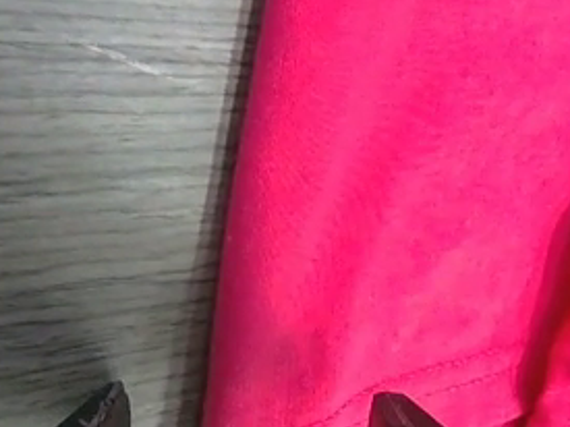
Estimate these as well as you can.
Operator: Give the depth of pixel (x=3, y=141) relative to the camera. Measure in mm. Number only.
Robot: 121
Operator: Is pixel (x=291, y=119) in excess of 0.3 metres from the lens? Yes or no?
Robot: No.
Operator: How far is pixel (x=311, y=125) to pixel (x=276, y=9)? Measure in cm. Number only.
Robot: 2.1
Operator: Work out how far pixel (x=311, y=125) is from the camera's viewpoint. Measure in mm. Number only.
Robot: 145
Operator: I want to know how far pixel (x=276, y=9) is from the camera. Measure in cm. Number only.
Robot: 13.7
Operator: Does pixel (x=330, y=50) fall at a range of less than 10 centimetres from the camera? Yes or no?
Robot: No.
